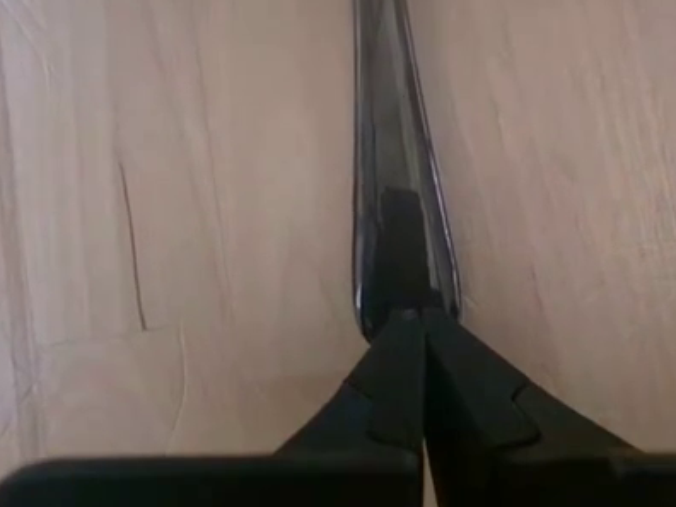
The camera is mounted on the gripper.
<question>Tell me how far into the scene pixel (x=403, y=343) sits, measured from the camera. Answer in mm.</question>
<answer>85 millimetres.</answer>
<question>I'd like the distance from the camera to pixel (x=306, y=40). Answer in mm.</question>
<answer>116 millimetres.</answer>
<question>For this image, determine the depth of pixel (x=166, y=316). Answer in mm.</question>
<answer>120 millimetres.</answer>
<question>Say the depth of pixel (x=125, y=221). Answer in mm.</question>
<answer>122 millimetres.</answer>
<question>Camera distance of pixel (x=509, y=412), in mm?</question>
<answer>64 millimetres.</answer>
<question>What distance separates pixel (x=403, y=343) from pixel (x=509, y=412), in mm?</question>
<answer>24 millimetres.</answer>
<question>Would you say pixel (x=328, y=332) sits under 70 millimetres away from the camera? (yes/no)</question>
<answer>No.</answer>
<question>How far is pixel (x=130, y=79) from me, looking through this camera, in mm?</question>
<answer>123 millimetres.</answer>
